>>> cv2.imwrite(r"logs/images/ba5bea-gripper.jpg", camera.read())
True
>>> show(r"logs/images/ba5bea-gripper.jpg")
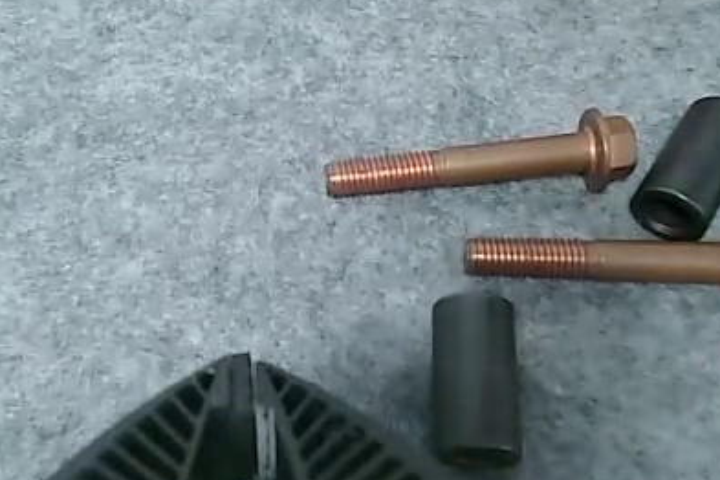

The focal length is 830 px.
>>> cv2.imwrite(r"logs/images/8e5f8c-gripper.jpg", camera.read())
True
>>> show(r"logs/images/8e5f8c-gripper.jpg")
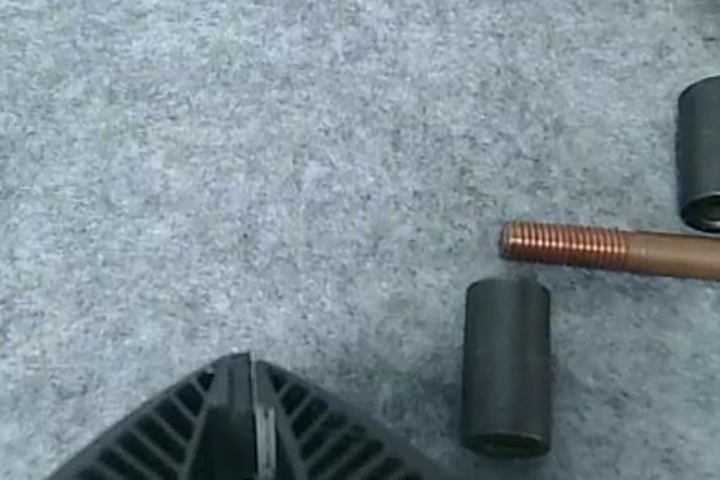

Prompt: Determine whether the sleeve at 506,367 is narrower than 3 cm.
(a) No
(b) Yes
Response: (b) Yes

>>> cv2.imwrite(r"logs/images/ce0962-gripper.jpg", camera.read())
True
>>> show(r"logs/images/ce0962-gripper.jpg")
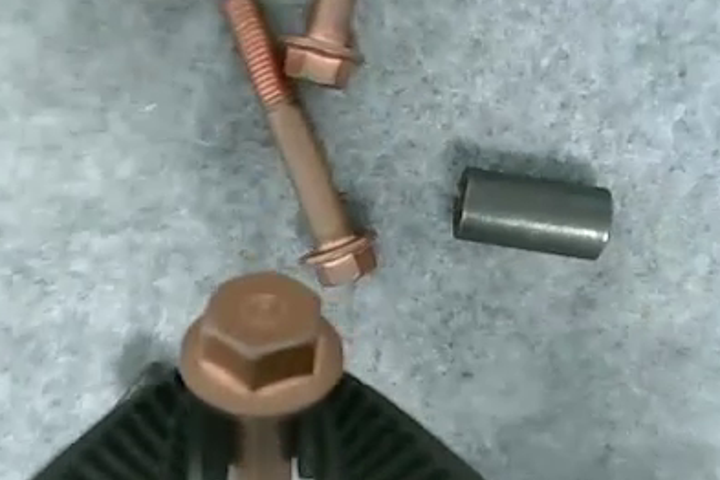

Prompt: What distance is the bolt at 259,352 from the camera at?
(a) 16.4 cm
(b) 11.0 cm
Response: (b) 11.0 cm

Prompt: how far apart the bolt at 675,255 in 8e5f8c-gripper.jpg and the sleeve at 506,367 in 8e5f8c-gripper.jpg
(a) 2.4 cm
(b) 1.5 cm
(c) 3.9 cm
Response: (c) 3.9 cm

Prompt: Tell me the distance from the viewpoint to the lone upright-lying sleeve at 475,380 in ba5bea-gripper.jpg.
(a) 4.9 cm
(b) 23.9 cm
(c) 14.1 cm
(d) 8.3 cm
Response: (c) 14.1 cm

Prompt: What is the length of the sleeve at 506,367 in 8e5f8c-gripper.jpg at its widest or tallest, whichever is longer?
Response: 3.0 cm.

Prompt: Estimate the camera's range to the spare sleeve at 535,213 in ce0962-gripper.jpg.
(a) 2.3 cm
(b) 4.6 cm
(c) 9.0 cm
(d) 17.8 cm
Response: (d) 17.8 cm

